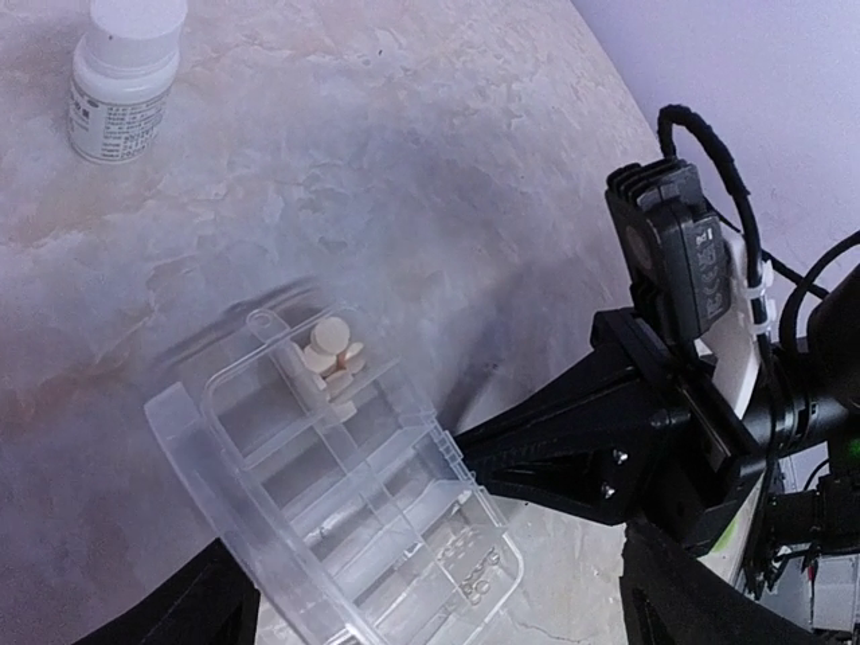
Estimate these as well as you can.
Operator: If I stand where the camera is, which way do I move my hand to go from the bottle @ (x=126, y=54) to the pill @ (x=329, y=336), right or left?
Robot: right
Operator: To stretch a string straight from the camera to one object, which needs the shorter string, the pill @ (x=329, y=336) or the bottle @ (x=126, y=54)?
Robot: the bottle
Operator: With the photo rotated by one half turn, is the bottle @ (x=126, y=54) to the left or right of the pill @ (x=329, y=336)?
Robot: right
